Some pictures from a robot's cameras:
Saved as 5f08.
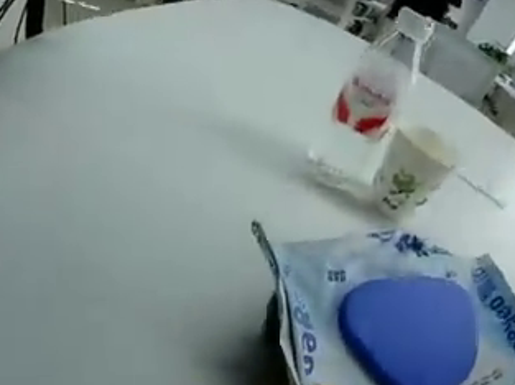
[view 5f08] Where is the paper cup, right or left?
right
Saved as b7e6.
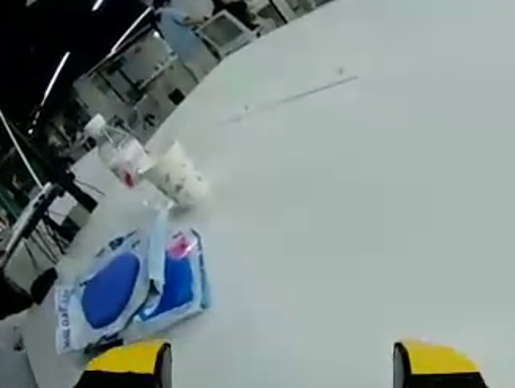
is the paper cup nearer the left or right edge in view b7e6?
left
